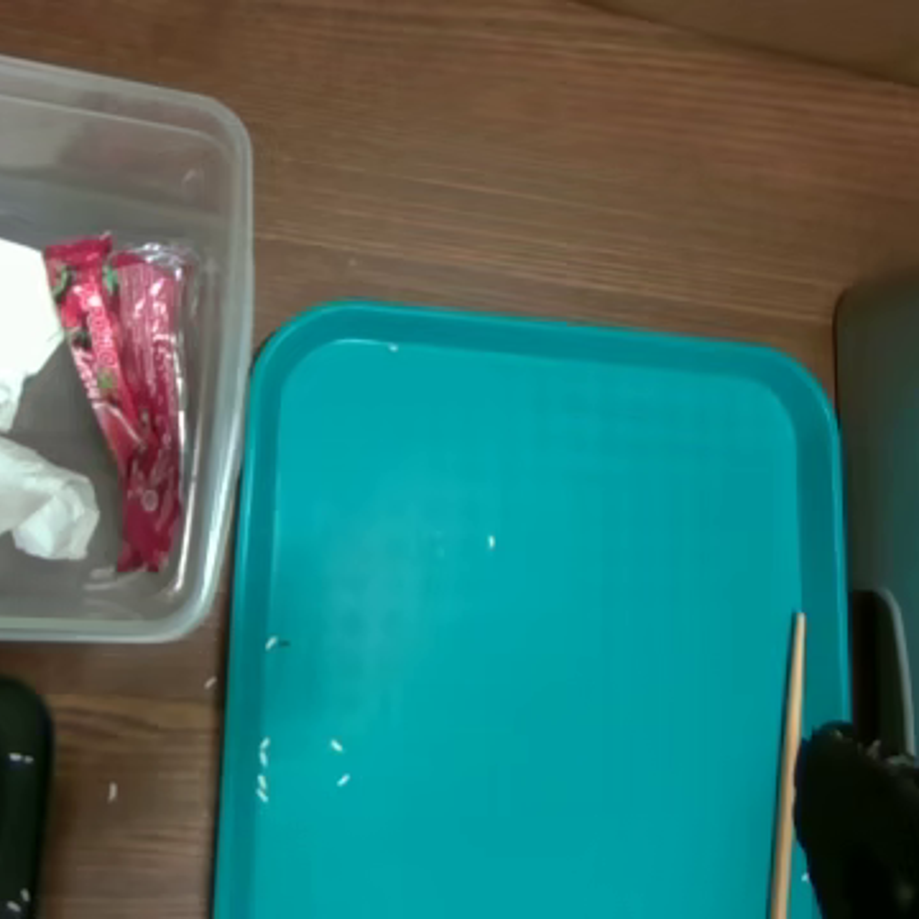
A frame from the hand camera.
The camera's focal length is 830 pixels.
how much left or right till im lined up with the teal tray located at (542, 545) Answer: right by 65 millimetres
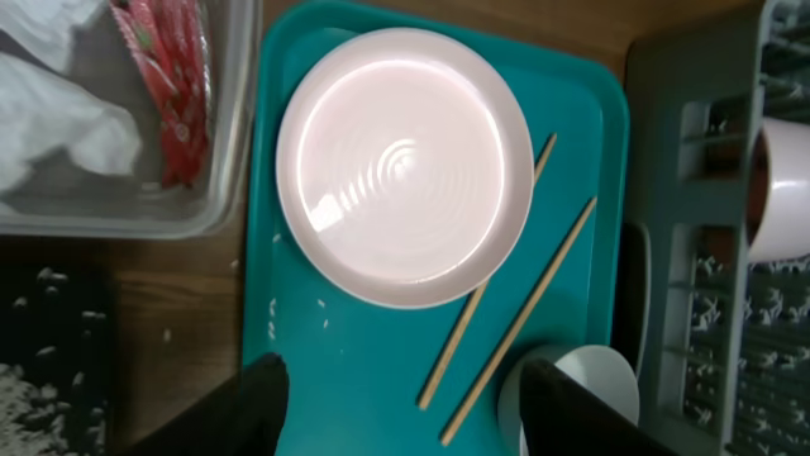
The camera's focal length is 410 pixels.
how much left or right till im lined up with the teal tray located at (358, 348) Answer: left by 33 millimetres
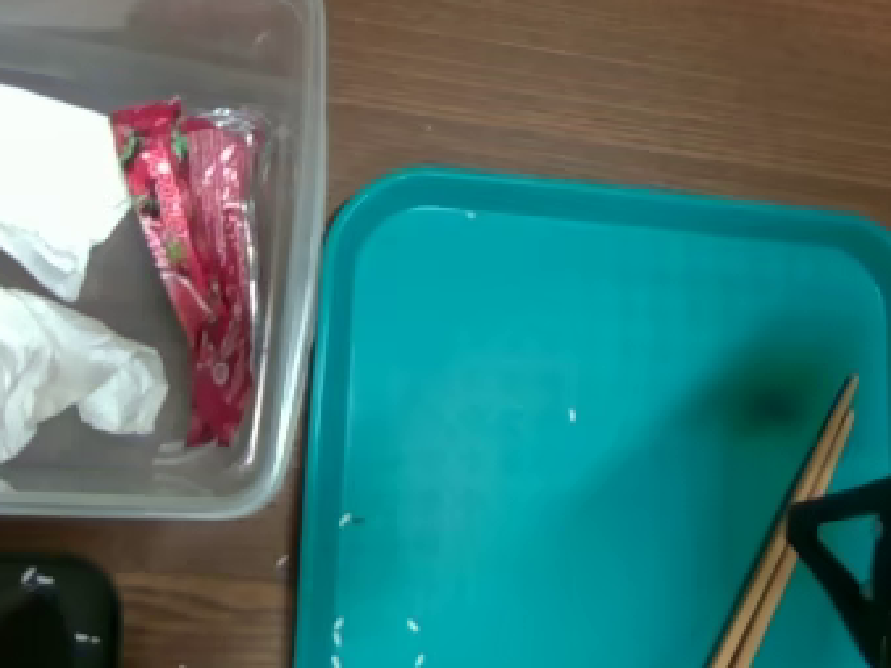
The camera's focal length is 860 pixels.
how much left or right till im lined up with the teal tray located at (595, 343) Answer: right by 52 millimetres
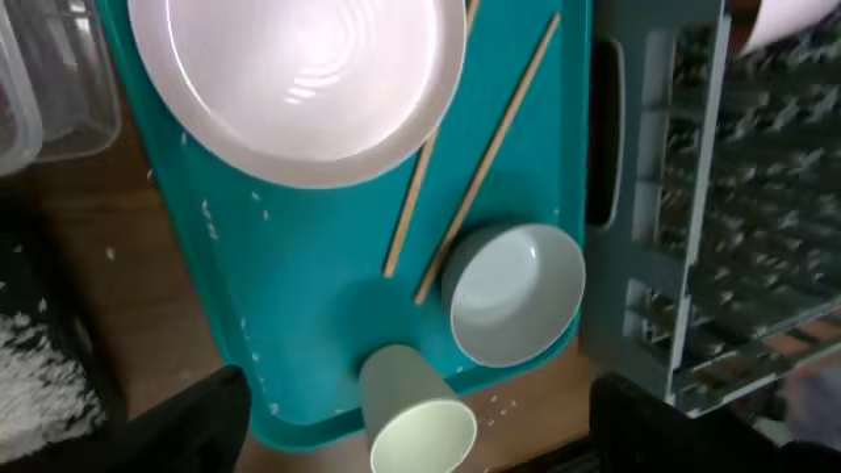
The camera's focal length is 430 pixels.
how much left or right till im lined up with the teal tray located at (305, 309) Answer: left by 86 millimetres
